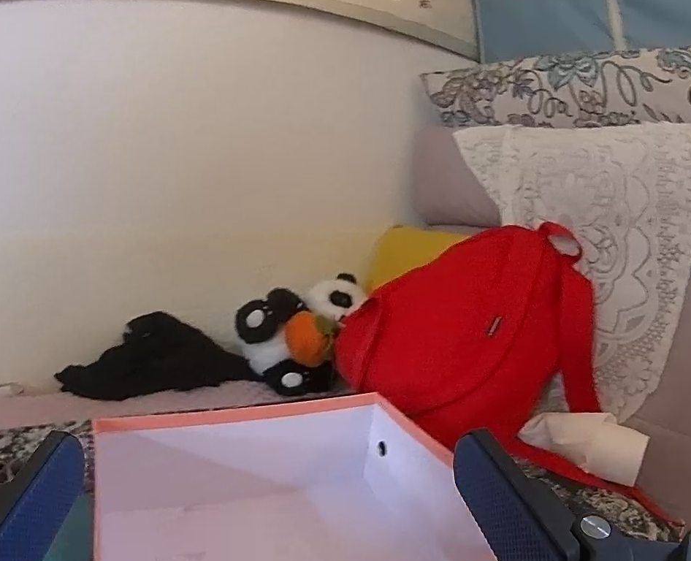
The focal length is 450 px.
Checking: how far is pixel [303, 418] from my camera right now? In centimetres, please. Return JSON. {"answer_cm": 50.2}
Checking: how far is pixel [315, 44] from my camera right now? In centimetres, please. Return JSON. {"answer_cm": 95.5}
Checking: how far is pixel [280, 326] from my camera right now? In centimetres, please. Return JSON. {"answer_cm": 83.2}
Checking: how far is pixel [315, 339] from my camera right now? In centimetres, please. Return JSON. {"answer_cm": 81.3}
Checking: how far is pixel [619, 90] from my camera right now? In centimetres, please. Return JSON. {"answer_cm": 68.3}
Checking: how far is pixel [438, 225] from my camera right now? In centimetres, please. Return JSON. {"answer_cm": 110.5}
